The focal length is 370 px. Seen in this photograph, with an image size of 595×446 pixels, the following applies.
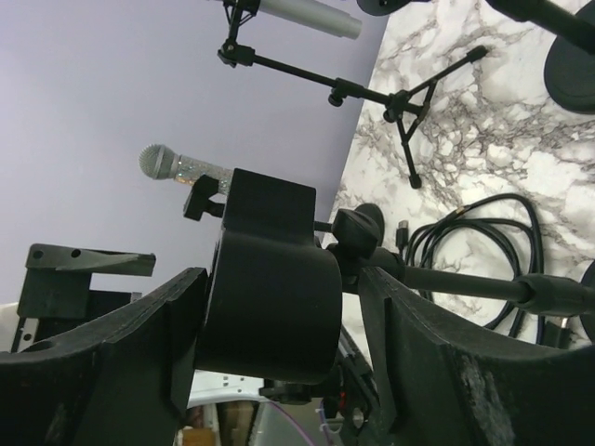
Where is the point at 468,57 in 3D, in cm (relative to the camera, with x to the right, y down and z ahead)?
(21.6, -21.6, 46.5)

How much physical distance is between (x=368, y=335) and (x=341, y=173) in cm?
71.7

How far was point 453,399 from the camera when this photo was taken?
61 mm

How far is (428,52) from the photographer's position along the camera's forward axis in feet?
1.87

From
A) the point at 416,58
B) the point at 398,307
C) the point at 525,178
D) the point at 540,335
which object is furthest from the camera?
the point at 416,58

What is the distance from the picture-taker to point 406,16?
64.5 cm

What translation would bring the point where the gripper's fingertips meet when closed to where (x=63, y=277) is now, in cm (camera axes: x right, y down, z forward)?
(-20.0, 2.6, 16.6)

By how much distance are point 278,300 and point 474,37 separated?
1.718ft

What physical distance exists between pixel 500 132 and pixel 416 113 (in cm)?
14.6

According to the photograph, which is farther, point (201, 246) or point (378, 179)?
point (201, 246)

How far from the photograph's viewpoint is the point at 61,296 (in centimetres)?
31.2

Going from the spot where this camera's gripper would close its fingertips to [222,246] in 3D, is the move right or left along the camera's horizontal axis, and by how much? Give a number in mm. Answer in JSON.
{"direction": "left", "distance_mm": 17}

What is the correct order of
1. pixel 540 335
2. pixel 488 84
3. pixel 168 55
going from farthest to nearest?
pixel 168 55
pixel 488 84
pixel 540 335

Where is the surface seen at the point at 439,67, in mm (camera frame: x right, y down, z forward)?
(208, -235, 540)

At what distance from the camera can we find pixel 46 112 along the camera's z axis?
640 millimetres

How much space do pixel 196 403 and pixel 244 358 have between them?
604 mm

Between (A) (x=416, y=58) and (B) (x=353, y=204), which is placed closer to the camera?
(A) (x=416, y=58)

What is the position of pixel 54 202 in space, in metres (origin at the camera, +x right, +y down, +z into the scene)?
(-0.469, -0.044, 0.689)

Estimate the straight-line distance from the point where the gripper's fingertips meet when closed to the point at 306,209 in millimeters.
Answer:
30

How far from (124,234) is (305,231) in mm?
696

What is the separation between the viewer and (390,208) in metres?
0.61

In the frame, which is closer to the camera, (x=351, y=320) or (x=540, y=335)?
(x=540, y=335)

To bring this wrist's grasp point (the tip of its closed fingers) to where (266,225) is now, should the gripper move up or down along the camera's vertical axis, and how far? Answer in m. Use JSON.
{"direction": "up", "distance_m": 0.019}

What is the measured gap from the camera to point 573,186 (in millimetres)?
335

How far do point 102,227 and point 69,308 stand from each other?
0.46m

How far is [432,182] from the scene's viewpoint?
0.52 m

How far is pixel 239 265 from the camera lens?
0.11 m
